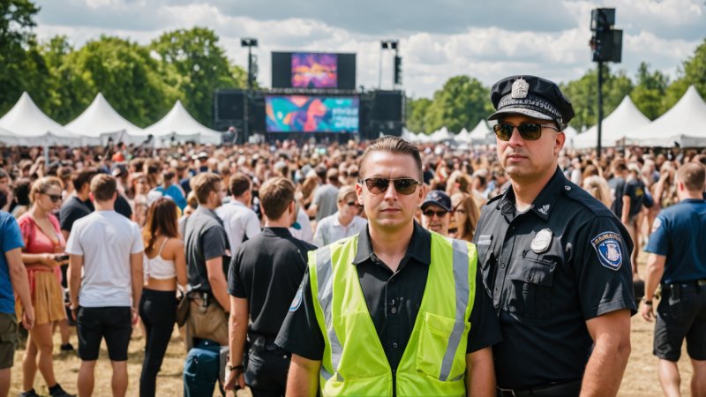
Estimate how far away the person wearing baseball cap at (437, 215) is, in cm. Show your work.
Opposite edges: (438, 189), (438, 233)
Actual size ≈ 32.1 cm
Apparent size = 233 − 189 = 44 px
Focal length ≈ 710 px
Depth = focal length × actual size / apparent size = 710 × 32.1 / 44 = 518.0 cm
